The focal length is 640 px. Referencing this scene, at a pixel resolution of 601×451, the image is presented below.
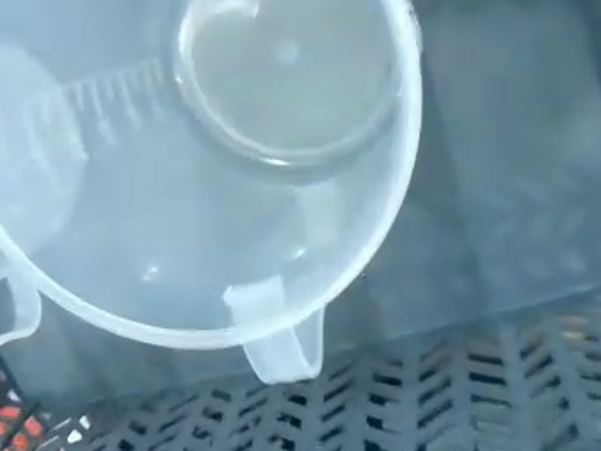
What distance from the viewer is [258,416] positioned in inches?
8.92

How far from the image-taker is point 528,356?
20.1 cm

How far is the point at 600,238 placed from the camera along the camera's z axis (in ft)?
0.70

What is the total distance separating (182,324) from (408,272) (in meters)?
0.12

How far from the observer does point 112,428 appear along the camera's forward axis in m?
0.26

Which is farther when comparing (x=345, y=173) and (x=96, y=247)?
(x=345, y=173)

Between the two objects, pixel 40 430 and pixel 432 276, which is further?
pixel 40 430

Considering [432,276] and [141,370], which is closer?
[432,276]

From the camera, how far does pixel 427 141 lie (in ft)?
0.71

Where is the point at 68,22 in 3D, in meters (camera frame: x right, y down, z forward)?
(-0.060, -0.053, 0.155)

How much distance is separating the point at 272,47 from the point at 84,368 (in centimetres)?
16.4

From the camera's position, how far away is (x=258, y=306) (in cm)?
13.2

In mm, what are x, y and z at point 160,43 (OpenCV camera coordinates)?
(-50, -65, 221)

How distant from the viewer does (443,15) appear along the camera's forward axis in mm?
201

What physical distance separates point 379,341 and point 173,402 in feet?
0.29

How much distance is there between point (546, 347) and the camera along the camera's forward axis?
201 mm

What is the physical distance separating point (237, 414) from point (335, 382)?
3.9cm

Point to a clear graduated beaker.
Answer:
(189, 114)
